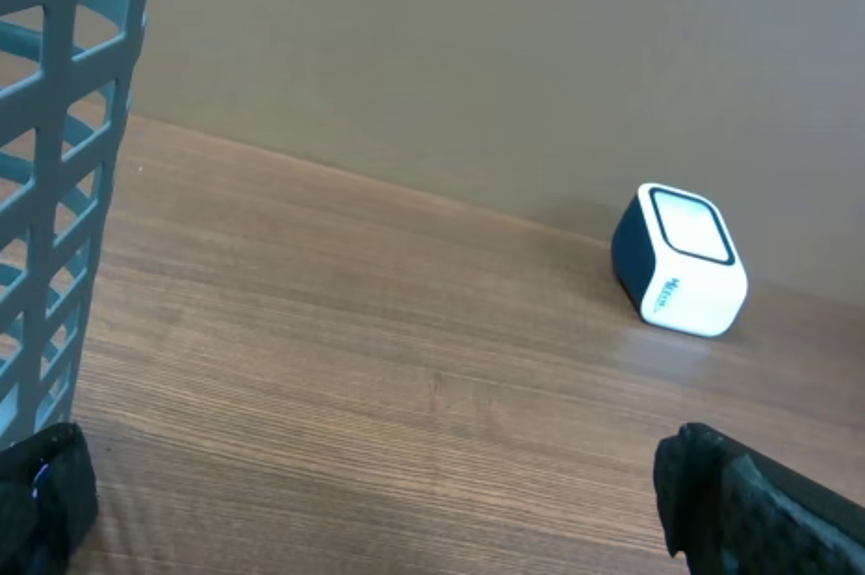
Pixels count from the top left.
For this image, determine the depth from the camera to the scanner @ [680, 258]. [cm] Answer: 50.4cm
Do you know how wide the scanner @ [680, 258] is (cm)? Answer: 12.1cm
